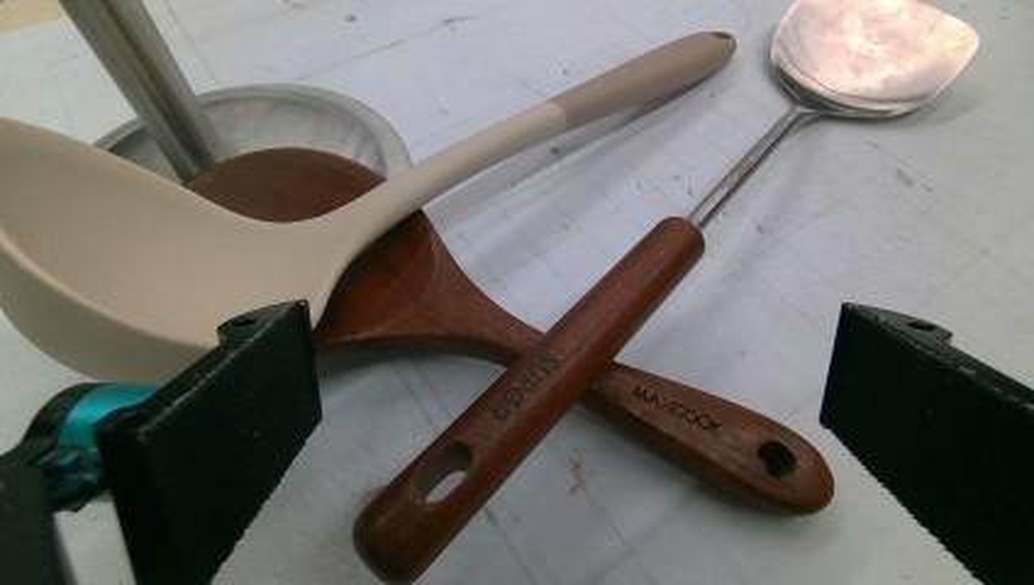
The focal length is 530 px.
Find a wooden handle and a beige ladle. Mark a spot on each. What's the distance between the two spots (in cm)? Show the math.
Wooden handle: pixel (415, 517), depth ≈ 11.4 cm
Beige ladle: pixel (135, 264), depth ≈ 13.8 cm
Gap in the image plane ≈ 9.6 cm
Depth gap = 13.8 - 11.4 = 2.4 cm
Distance = √(gap in the image plane² + depth gap²) = √(9.6² + 2.4²) = 9.9 cm
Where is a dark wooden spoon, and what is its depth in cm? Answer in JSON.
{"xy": [408, 305], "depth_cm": 15.7}
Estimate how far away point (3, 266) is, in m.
0.092
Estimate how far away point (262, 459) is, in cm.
7.9
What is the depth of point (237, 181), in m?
0.179
